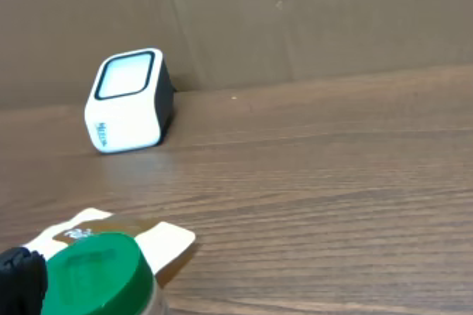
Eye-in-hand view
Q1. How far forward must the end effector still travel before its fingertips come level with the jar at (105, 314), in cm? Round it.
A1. ~10 cm.

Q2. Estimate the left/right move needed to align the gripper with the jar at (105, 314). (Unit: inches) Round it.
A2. Left 4 in.

